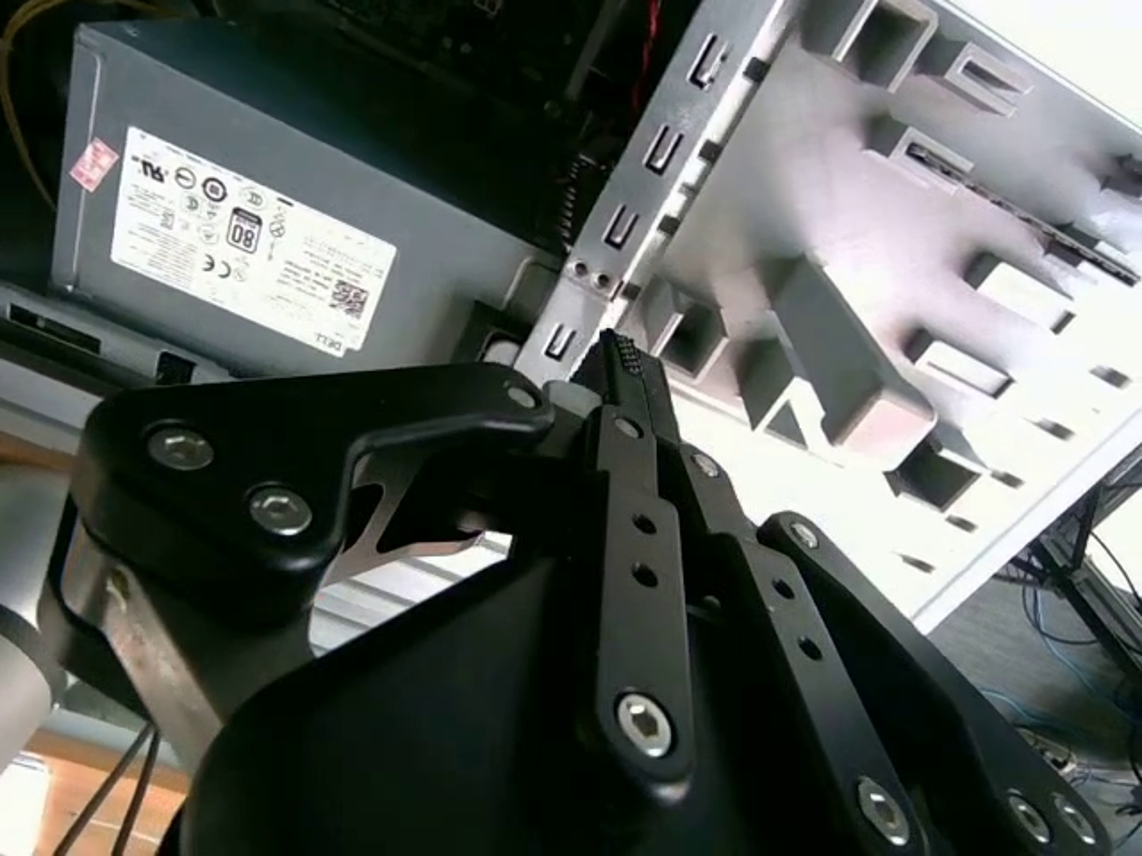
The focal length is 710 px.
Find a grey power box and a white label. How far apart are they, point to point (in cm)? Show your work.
Grey power box: pixel (282, 205), depth ~ 19.9 cm
White label: pixel (200, 227), depth ~ 20.4 cm
Difference in the image plane ~ 2.6 cm
Depth difference = 20.4 - 19.9 = 0.5 cm
Total distance = sqrt(difference in the image plane**2 + depth difference**2) = sqrt(2.6**2 + 0.5**2) = 2.6 cm
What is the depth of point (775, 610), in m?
0.090
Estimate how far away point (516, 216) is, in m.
0.216
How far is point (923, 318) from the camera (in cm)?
36.8
